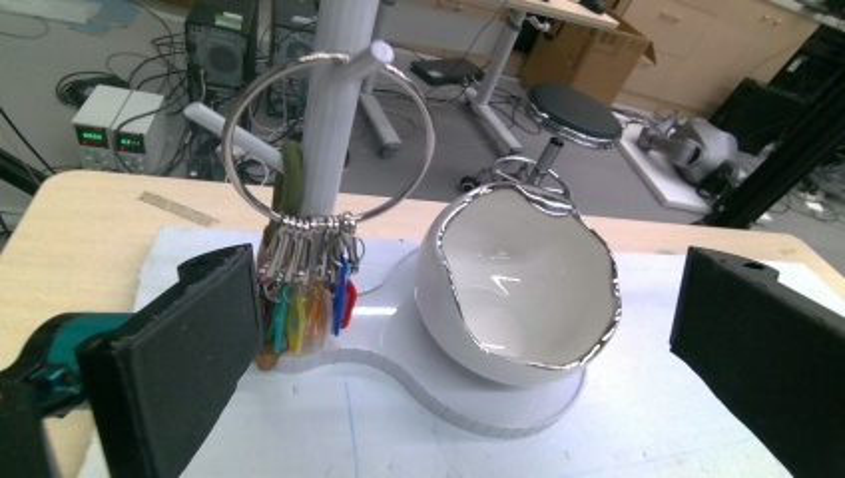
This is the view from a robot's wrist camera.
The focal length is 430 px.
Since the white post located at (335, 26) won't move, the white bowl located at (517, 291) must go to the left in the image to meet it.
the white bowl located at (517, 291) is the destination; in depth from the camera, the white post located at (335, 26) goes farther
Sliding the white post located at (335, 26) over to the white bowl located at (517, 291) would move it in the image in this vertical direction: down.
